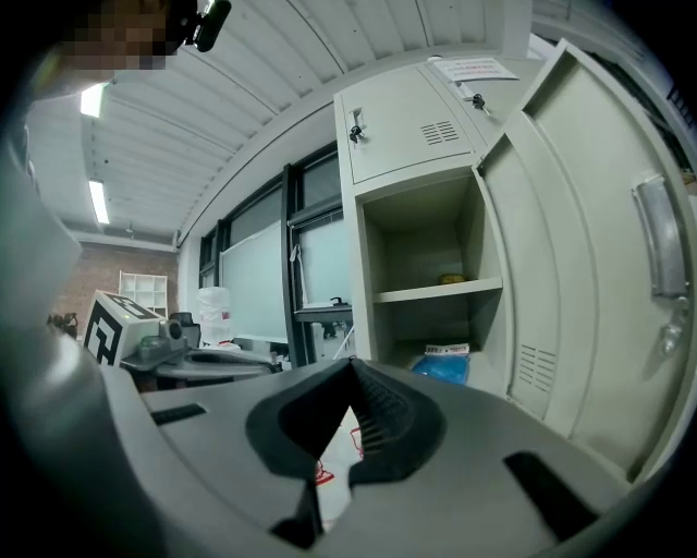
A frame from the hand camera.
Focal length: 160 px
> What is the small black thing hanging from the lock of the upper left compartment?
A key
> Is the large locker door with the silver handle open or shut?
Open
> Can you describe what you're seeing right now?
My gripper is in front of a pale metal locker with two shelf spaces showing, in a room with windows along one wall and strip lights on the ceiling.
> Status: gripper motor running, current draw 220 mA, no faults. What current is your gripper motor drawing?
220 mA
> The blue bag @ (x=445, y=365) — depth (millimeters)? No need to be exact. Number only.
349
